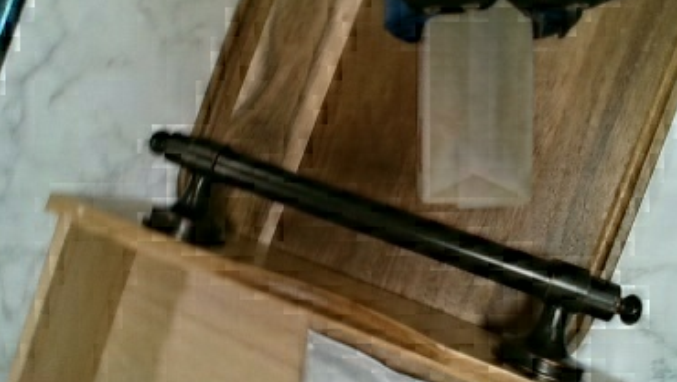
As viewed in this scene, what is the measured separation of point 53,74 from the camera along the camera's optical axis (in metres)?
0.49

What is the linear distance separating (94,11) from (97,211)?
0.23 meters

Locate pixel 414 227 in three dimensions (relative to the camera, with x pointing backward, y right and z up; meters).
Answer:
(-0.327, 0.044, -0.021)

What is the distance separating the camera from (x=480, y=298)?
0.39m

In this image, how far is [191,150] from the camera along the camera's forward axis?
1.179 ft

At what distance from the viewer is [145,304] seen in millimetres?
434

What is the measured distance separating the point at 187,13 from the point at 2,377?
0.34 m

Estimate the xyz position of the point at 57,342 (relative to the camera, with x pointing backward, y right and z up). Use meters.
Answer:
(-0.385, -0.186, -0.100)

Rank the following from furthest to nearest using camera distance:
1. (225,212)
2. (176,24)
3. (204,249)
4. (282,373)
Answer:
(176,24)
(225,212)
(282,373)
(204,249)

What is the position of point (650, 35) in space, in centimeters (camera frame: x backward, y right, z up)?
(-36.3, 20.5, 10.2)

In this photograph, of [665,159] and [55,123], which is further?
[55,123]

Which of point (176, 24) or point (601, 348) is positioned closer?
point (601, 348)

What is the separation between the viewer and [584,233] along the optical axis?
36.8cm

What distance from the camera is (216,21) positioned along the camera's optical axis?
0.46m

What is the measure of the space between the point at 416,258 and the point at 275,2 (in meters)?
0.22

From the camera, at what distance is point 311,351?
1.263 feet

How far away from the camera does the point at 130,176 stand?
0.47m

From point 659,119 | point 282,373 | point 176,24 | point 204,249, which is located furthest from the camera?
point 176,24

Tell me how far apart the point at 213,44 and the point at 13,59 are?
0.617 feet

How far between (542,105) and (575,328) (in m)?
0.15

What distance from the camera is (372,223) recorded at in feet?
1.09

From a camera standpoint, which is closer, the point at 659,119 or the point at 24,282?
the point at 659,119

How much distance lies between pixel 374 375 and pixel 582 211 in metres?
0.17
